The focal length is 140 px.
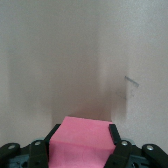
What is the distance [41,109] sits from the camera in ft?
0.578

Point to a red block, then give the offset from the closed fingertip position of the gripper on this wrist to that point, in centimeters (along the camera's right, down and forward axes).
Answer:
(82,143), offset (-0.3, -1.5, -5.3)

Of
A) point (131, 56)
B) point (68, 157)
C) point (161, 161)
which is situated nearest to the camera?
point (161, 161)

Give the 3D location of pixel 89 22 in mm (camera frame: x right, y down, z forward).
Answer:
(7, -71, 158)

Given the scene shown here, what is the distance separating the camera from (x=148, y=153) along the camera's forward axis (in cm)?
9.6

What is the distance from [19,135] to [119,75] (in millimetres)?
153

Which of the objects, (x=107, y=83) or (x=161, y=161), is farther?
(x=107, y=83)

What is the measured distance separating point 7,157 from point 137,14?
0.182 meters

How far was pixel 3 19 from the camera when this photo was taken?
173 millimetres

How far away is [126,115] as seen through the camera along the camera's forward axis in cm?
16.2

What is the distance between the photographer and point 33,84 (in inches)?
6.88

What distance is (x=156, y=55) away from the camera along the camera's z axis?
5.94 inches

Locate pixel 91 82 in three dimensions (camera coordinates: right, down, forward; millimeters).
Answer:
(10, -1, 164)

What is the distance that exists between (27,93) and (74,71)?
2.65 inches

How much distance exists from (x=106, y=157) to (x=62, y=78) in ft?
0.331

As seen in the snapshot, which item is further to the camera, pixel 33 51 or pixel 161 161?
pixel 33 51

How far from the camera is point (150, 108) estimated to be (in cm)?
15.7

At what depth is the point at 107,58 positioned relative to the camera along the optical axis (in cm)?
15.9
